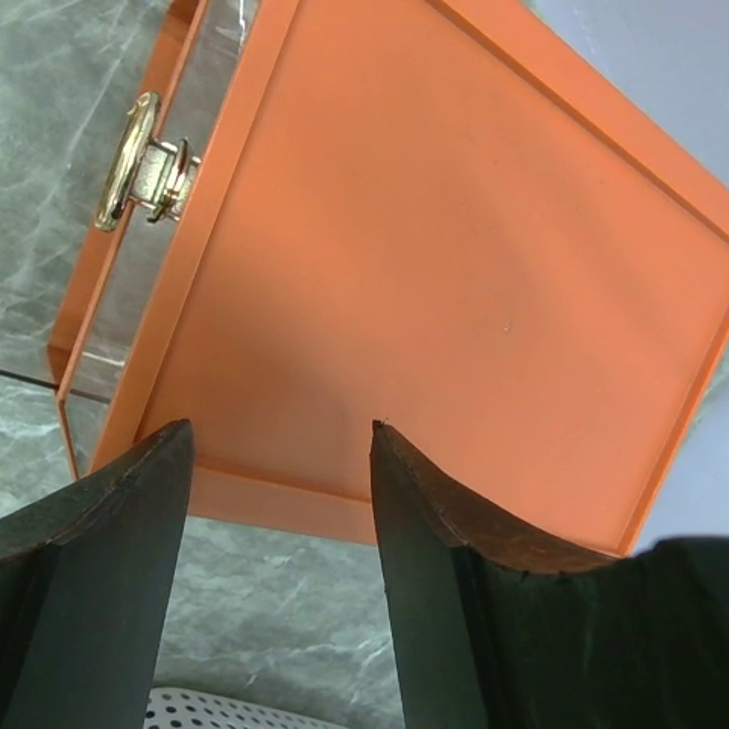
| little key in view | N |
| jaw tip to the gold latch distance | 8.3 cm |
